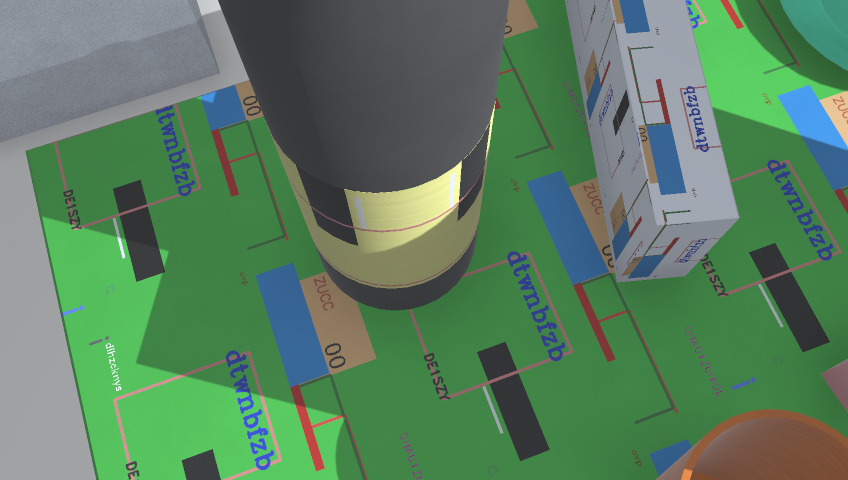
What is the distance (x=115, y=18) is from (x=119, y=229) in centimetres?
96.2

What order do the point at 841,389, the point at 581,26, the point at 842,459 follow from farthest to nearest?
the point at 581,26 → the point at 841,389 → the point at 842,459

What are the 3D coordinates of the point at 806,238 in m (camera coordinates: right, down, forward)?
(0.210, -0.001, 0.447)

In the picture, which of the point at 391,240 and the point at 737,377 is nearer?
the point at 391,240

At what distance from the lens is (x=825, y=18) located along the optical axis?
0.489 m

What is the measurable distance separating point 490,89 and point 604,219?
200 millimetres

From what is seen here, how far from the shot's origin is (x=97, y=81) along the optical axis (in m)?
1.413

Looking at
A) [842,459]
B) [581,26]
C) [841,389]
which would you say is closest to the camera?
[842,459]

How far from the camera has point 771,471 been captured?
355 mm

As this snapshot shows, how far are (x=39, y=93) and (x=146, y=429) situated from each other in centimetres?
115.4

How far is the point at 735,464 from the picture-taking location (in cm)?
37.1

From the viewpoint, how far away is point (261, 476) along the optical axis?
15.98 inches

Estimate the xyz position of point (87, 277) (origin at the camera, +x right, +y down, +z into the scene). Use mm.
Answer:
(-183, 20, 444)

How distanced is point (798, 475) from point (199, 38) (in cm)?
127.8

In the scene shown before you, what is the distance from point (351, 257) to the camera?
1.195 ft

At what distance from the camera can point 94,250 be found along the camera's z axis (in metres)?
0.449

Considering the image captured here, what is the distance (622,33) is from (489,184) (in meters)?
0.112

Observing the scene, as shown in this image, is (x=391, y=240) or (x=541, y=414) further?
(x=541, y=414)

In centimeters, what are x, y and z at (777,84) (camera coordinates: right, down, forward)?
(20.9, -9.2, 48.1)

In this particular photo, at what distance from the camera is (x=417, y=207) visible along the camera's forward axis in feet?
1.011

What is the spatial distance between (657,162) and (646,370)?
0.380ft

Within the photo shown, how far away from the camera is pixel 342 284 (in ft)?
1.387
